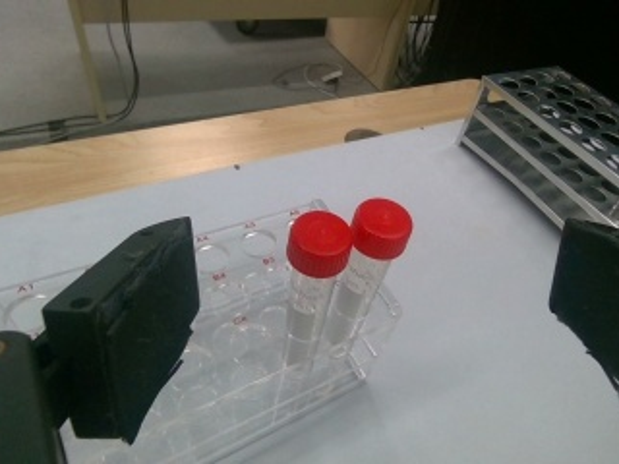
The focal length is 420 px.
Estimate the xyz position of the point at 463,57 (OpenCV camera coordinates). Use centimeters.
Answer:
(50.5, -57.4, 134.8)

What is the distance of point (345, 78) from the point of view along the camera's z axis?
6.447ft

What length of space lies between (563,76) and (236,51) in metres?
1.863

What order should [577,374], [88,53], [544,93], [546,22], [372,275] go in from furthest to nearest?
[88,53] → [546,22] → [544,93] → [577,374] → [372,275]

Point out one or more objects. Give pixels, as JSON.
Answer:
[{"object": "clear rack", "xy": [240, 385]}]

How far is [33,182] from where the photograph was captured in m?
0.339

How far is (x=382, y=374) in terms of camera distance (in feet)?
0.794

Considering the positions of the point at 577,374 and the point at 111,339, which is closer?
the point at 111,339

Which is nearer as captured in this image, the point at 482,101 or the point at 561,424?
the point at 561,424

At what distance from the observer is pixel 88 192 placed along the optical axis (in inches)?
13.40

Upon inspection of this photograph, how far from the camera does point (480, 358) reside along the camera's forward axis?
256mm

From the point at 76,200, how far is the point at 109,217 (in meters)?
0.057

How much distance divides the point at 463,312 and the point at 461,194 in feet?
0.412

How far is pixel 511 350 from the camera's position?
26.2 centimetres

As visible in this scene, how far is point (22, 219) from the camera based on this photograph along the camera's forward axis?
0.287 metres

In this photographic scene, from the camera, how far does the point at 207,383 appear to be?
0.159 metres

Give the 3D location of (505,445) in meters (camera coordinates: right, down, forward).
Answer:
(0.106, 0.116, 0.221)

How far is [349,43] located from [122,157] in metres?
1.931
